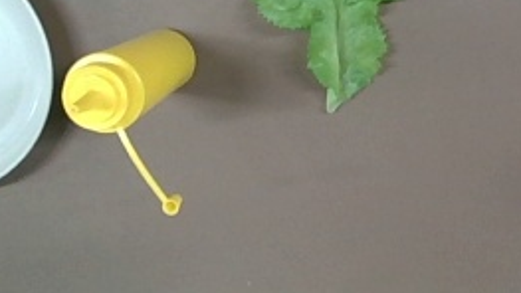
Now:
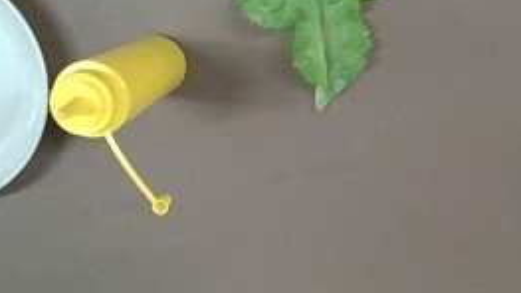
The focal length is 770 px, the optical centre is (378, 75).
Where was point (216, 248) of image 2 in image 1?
[217, 248]
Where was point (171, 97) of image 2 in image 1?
[179, 93]
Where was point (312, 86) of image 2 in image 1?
[324, 88]
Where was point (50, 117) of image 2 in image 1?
[57, 110]
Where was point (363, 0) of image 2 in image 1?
[381, 4]
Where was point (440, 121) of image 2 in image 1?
[452, 129]
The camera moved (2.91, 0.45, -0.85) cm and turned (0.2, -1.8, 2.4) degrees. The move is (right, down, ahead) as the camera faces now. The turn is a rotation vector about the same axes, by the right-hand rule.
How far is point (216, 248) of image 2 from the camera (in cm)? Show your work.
In image 1: (217, 248)
Lens distortion: small
With the camera's turn undone = (217, 248) rotated by (-0.2, 1.8, -2.4) degrees = (249, 256)
Shift in x = 249 - 216 = 33 px
Pixels from centre = 249 - 378 = -129 px
Depth = (focal length · move right - pixels from centre · move ahead) / shift = (770 · 2.91 - (-129) · (-0.85)) / 33 = (2240.7 - 109.65) / 33 = 2131.05 / 33 = 64.6 cm
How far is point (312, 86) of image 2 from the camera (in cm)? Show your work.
In image 1: (324, 88)
Lens distortion: small
With the camera's turn undone = (324, 88) rotated by (-0.2, 1.8, -2.4) degrees = (349, 92)
Shift in x = 349 - 312 = 37 px
Pixels from centre = 349 - 378 = -29 px
Depth = (focal length · move right - pixels from centre · move ahead) / shift = (770 · 2.91 - (-29) · (-0.85)) / 37 = (2240.7 - 24.65) / 37 = 2216.05 / 37 = 59.9 cm
